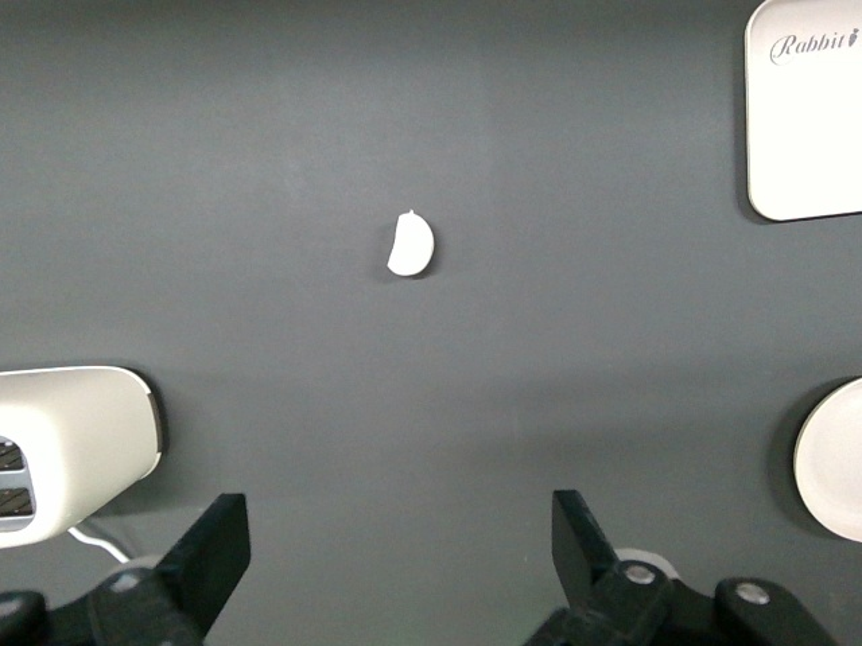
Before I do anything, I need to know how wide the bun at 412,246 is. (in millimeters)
44mm.
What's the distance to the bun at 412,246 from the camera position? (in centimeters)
54.7cm.
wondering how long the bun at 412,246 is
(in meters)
0.065m.
